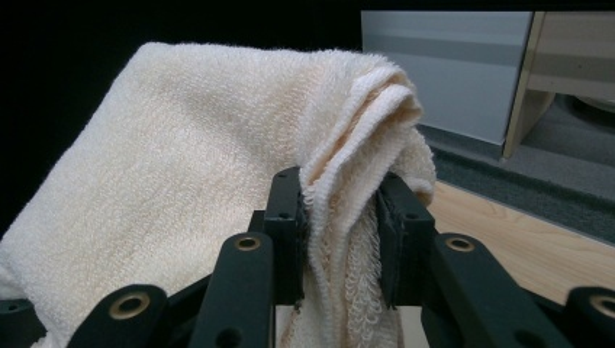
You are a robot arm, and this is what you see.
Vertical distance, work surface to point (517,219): 0 mm.
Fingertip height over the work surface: 247 mm.
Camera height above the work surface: 320 mm.
